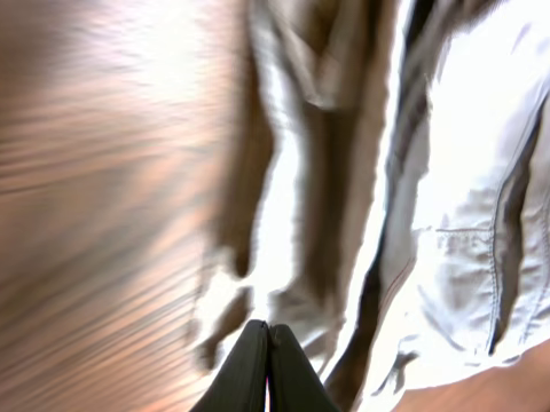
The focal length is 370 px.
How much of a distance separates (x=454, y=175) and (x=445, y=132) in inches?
1.31

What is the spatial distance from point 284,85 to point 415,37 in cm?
7.6

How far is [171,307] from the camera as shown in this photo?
18.1 cm

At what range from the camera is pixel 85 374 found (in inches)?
6.80

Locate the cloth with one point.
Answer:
(452, 206)

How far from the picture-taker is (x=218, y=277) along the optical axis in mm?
188

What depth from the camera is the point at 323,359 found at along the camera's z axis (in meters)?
0.214

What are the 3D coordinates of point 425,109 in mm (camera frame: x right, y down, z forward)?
(81, -52, 200)

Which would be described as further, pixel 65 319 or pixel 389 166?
pixel 389 166

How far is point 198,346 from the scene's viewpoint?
19.7 centimetres

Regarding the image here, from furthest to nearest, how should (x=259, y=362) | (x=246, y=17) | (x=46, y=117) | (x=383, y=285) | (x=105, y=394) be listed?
(x=383, y=285), (x=105, y=394), (x=246, y=17), (x=46, y=117), (x=259, y=362)

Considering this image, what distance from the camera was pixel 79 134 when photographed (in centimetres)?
13.9

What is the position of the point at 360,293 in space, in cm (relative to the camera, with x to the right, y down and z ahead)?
(4.9, 5.0, 21.3)

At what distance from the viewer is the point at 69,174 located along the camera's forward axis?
0.142m

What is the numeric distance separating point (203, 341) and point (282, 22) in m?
0.161

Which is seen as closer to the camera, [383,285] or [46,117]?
[46,117]

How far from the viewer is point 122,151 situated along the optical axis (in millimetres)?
147

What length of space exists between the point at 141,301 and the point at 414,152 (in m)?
0.162
